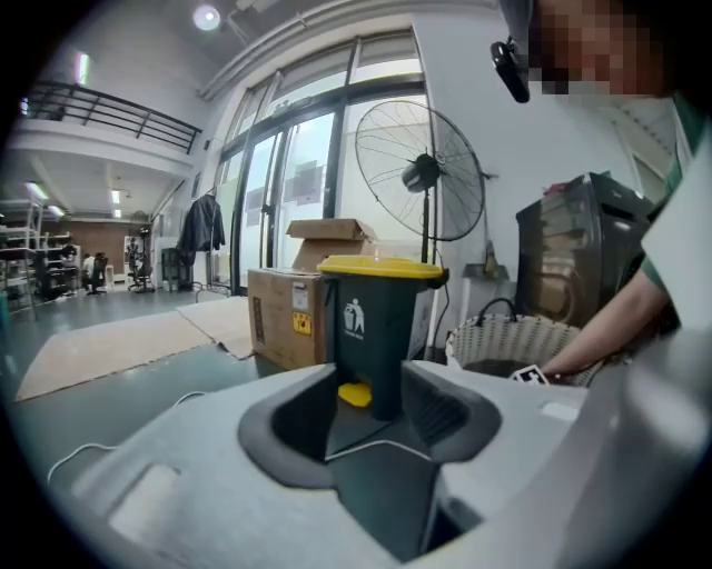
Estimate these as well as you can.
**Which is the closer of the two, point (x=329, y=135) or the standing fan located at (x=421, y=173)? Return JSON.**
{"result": "standing fan located at (x=421, y=173)"}

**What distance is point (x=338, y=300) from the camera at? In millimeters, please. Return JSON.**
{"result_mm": 522}

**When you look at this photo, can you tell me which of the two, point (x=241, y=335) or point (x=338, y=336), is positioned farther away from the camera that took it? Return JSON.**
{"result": "point (x=241, y=335)"}

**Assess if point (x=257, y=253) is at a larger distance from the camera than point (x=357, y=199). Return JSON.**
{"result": true}

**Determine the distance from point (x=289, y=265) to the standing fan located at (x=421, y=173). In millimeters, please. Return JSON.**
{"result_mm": 1556}

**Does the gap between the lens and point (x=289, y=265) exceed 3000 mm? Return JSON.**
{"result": false}

